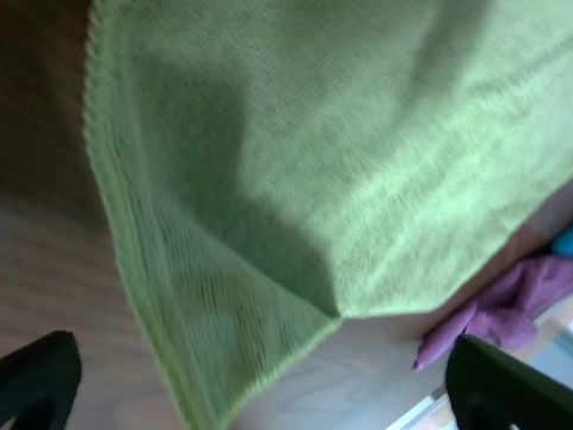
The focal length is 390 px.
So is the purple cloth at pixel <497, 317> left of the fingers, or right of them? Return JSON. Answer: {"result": "right"}
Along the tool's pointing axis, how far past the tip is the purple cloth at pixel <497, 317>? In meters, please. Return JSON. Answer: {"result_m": 0.247}
